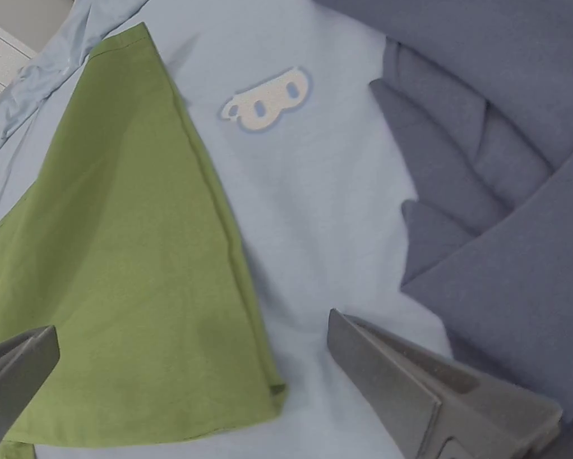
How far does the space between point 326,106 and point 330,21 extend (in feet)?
0.19

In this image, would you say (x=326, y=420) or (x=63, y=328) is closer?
(x=326, y=420)

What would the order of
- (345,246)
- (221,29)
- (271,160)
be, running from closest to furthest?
(345,246), (271,160), (221,29)

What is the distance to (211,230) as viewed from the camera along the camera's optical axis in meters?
0.12

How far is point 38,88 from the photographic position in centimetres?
42.3

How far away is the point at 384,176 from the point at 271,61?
0.09m

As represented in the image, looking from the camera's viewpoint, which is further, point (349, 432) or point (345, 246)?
point (345, 246)

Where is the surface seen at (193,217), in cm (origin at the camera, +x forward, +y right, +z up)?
(13.1, -4.2, 0.5)

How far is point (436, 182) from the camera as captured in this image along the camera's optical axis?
0.10 meters

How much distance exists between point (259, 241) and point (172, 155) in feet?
0.25

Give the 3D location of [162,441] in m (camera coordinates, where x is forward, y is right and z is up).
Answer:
(0.096, -0.041, -0.086)

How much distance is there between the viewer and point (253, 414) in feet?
0.29

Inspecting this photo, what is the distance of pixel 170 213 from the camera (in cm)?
13.7

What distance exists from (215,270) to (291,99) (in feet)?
0.28

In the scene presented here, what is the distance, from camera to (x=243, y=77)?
15.4cm

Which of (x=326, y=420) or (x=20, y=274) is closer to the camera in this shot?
(x=326, y=420)

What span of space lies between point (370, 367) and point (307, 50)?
14.1cm

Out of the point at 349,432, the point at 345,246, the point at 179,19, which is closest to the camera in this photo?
the point at 349,432

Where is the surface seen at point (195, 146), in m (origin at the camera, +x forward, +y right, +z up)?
(0.149, -0.048, 0.045)

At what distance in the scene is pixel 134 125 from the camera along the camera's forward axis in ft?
0.56

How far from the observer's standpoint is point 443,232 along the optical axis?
0.285ft

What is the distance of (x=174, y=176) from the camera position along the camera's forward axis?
14.5cm

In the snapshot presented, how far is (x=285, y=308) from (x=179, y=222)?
6.5 cm
